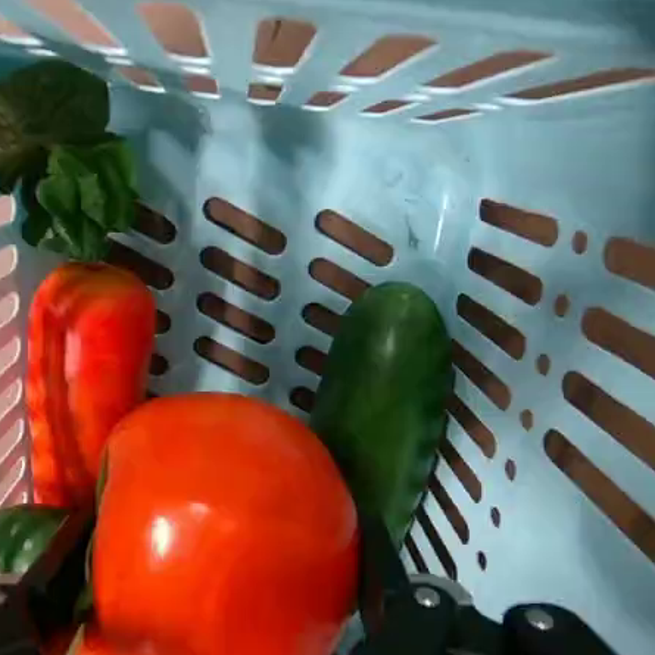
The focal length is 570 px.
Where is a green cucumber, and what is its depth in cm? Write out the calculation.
Pixel: (381, 392)
Edges: (317, 388), (443, 428)
Size in the image = √((443 - 317)² + (428 - 388)²) = 132 px
Actual size ≈ 4.7 cm
Distance from the camera = focal length · actual size / size in the image = 570 · 4.7 / 132 = 20.3 cm
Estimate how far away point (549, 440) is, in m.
0.149
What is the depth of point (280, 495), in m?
0.117
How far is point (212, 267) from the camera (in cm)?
21.5
